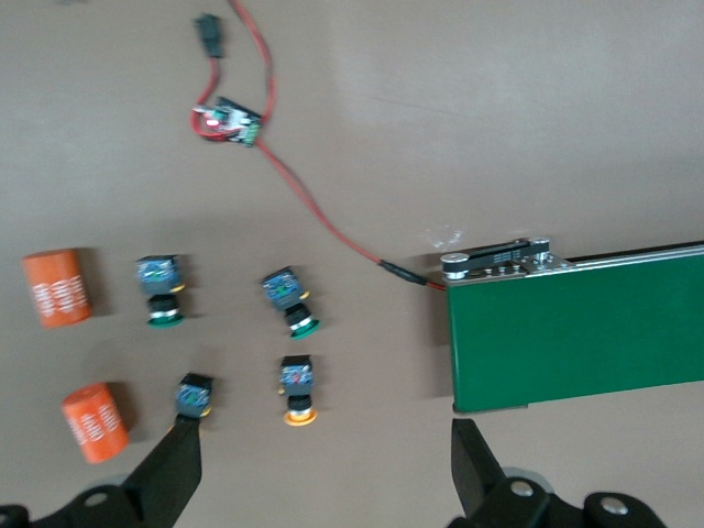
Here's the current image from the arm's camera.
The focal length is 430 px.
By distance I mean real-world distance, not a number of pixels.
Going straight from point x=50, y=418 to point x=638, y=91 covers 79.1 centimeters.
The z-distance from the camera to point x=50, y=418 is 53.4 centimeters.
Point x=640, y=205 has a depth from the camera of 48.5 centimeters.
